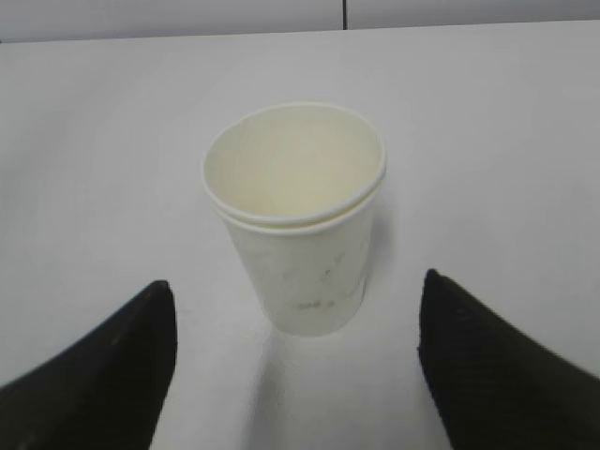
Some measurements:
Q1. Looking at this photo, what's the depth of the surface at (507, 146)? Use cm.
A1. 30

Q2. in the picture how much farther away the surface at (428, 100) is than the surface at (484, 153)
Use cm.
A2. 5

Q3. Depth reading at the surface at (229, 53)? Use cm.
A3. 45

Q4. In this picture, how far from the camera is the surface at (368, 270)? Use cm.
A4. 24

